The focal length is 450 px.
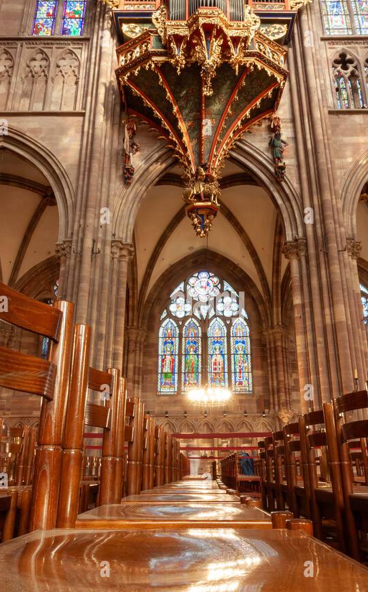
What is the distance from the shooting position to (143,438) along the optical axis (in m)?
3.51

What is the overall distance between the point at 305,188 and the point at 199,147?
2119 mm

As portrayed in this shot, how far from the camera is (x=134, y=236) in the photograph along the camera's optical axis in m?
13.9

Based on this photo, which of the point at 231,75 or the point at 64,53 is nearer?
the point at 231,75

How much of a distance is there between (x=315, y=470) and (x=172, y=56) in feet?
22.5

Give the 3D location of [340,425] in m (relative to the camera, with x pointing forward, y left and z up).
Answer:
(2.40, -0.87, -0.72)

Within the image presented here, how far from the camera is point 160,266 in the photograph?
15.1 meters

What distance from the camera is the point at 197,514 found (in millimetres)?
1564

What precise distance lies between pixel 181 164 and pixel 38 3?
6.00 metres

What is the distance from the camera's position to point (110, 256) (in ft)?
27.2

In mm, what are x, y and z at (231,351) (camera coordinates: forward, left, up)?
(14353, -1545, -1829)

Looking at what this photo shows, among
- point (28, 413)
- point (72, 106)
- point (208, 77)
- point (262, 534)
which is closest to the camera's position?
point (262, 534)

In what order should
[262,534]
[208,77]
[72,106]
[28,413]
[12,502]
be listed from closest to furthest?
[262,534]
[12,502]
[208,77]
[72,106]
[28,413]

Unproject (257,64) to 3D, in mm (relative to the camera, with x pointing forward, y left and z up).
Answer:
(7720, -1234, 3783)

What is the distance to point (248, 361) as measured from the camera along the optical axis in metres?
14.2

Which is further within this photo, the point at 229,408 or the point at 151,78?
the point at 229,408

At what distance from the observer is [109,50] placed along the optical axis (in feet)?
31.2

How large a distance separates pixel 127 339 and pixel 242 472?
277 inches

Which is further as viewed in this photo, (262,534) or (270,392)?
(270,392)

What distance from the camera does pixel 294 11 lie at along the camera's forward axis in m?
8.48

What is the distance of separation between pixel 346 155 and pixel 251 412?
25.3ft

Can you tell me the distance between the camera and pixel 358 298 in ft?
25.1

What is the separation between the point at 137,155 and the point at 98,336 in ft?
12.5
